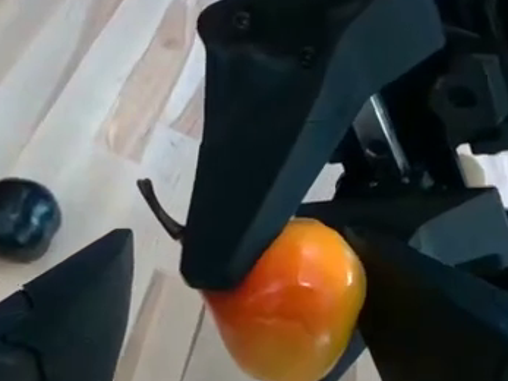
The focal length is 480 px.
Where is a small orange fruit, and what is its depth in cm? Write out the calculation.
Pixel: (294, 305)
Edge pixels: (233, 359), (359, 259)
Apparent size = sqrt((359 - 233)**2 + (359 - 259)**2) = 161 px
Actual size ~ 3.0 cm
Distance = focal length * actual size / apparent size = 480 * 3.0 / 161 = 8.9 cm
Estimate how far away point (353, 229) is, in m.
0.103
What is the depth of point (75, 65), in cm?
43.4
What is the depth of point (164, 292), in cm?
35.5
